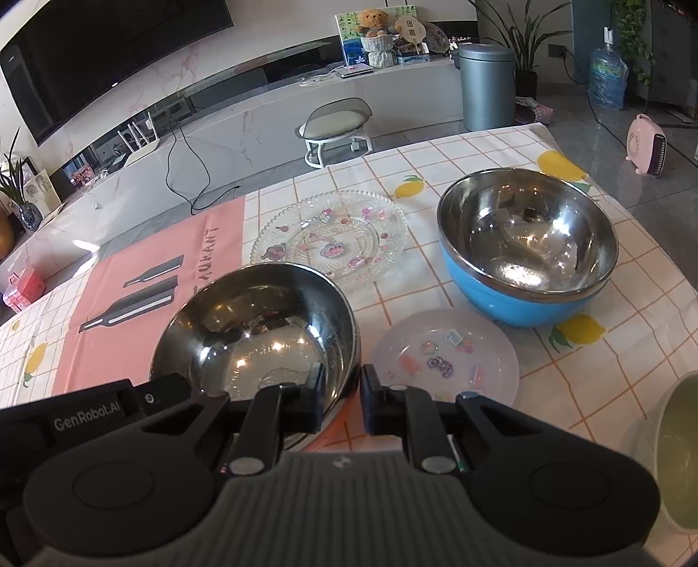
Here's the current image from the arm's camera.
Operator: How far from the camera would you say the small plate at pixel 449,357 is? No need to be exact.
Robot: Approximately 208mm.
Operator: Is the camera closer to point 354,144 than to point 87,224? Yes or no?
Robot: Yes.
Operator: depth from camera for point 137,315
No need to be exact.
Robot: About 315mm from the camera.
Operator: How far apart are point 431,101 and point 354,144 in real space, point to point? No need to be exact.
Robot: roughly 509mm
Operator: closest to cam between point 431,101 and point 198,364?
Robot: Point 198,364 is nearer.
